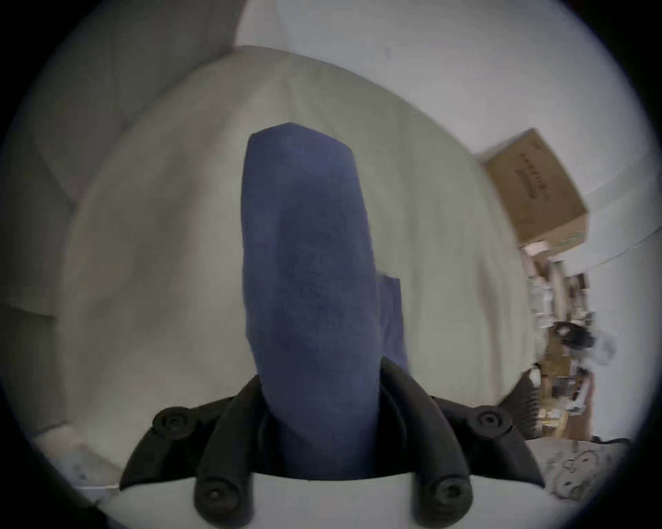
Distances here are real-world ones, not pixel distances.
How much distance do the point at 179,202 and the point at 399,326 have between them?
0.319m

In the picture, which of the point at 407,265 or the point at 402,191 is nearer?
the point at 407,265

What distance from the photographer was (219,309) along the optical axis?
0.562 feet

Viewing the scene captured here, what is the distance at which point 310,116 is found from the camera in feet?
1.042

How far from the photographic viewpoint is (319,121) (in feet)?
1.058

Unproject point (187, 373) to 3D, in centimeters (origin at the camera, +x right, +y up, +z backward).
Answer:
(-14.1, -10.6, -13.9)

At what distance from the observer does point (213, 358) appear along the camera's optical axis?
155mm

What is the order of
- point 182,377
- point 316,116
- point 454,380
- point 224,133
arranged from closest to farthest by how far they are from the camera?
point 182,377, point 224,133, point 454,380, point 316,116

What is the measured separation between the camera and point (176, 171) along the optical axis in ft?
0.606

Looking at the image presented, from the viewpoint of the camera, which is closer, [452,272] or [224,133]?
[224,133]

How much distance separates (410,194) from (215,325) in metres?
0.387

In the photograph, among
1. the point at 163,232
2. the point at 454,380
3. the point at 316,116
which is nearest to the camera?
the point at 163,232

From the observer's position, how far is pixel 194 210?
0.609ft

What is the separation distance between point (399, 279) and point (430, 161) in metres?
0.425

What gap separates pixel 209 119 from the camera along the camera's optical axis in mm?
224

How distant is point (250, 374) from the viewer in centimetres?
16.6

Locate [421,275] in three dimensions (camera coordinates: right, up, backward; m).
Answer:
(0.145, -0.015, -0.294)

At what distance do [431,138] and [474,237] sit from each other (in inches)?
16.94

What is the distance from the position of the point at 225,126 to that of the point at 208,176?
4.50 inches

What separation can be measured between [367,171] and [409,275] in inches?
7.70

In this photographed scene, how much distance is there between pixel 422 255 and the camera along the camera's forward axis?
12.17 inches

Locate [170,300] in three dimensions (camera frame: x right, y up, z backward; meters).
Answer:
(-0.161, -0.035, -0.152)

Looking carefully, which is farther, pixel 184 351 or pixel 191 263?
pixel 191 263
